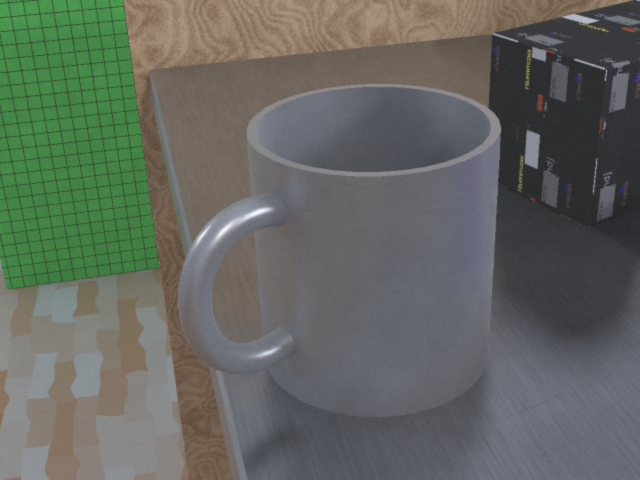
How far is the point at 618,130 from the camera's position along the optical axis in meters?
0.398

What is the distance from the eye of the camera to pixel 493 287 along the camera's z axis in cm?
37.3

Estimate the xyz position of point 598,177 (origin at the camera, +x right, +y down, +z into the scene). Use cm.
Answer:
(11.9, -2.7, 40.3)

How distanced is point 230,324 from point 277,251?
0.073m

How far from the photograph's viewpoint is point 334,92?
0.332 m

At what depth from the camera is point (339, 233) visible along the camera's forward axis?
0.275m

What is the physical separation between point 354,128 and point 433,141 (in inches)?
1.14

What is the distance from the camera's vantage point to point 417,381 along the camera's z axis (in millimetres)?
300

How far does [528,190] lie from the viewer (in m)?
0.440

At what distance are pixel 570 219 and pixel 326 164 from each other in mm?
137

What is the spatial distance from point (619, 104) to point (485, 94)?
0.186 metres

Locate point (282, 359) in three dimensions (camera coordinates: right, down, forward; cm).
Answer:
(-1.2, 3.9, 30.3)

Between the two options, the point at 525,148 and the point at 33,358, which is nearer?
the point at 525,148

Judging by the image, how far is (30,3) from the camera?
156.3cm

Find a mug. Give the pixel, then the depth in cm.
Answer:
(361, 249), 27.6 cm

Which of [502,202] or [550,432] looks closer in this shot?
[550,432]

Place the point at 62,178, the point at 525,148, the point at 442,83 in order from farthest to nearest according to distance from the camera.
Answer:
the point at 62,178
the point at 442,83
the point at 525,148

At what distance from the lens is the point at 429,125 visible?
0.332m
